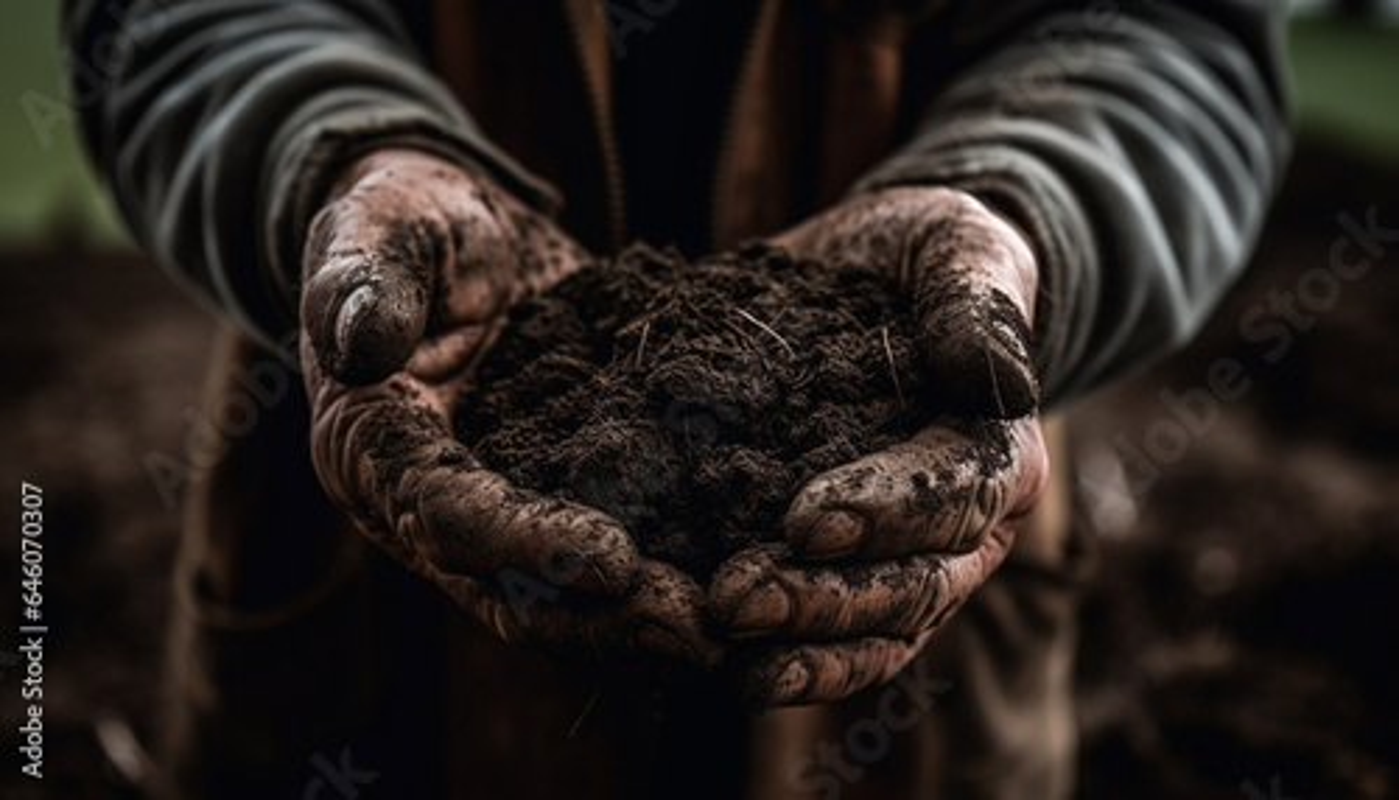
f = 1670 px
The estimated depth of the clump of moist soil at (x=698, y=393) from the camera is 42 centimeters.
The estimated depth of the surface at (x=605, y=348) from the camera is 46 centimeters.
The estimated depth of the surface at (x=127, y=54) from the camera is 54 centimeters.
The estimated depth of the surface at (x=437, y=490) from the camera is 39 centimeters.
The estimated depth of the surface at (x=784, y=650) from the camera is 38 centimeters.
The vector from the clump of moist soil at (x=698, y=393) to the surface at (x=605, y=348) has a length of 5 centimeters.
